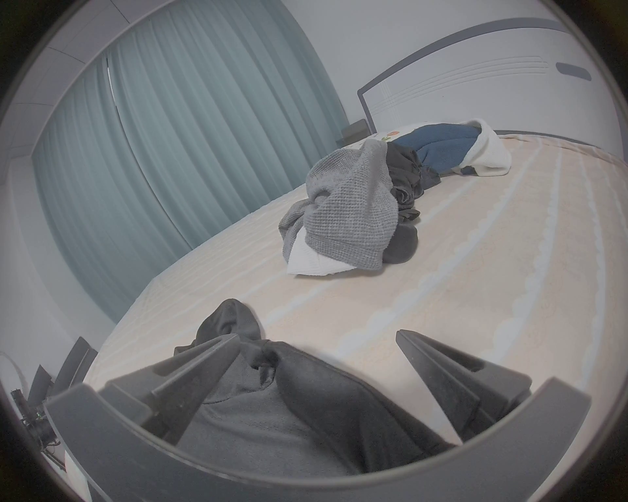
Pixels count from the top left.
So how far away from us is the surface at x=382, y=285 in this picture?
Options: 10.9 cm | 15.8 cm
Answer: 15.8 cm
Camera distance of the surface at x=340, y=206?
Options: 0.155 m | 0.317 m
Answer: 0.155 m
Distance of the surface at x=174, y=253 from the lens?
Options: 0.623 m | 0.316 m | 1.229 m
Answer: 1.229 m
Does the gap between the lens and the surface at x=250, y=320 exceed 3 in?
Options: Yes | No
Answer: Yes
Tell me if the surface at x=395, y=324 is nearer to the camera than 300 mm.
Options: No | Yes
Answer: Yes
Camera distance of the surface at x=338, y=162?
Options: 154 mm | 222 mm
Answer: 222 mm
